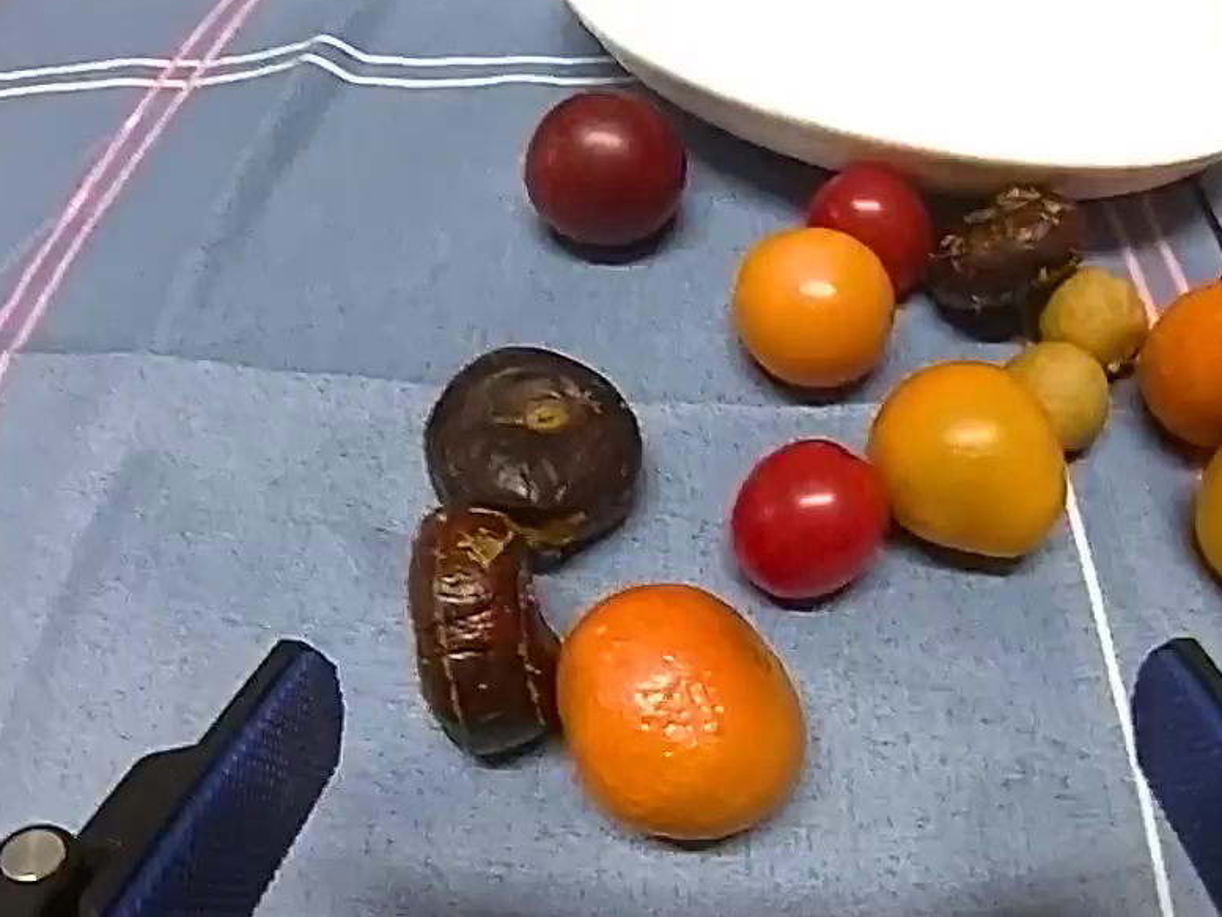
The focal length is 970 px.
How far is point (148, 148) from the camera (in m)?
0.28
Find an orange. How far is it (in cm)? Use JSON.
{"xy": [673, 707], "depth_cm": 13.7}
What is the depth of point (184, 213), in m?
0.26
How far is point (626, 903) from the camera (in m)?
0.15
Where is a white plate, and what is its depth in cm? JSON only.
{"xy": [953, 18], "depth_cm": 34.1}
